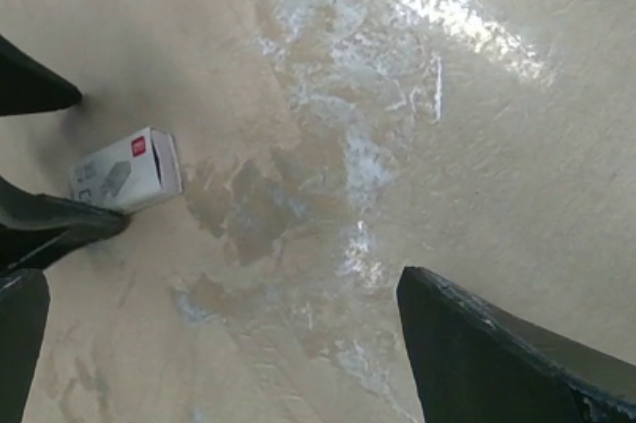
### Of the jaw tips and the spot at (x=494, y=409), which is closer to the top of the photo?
The jaw tips.

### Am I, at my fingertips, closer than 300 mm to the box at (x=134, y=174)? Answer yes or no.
Yes.

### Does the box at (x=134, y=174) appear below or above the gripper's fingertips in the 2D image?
Above.

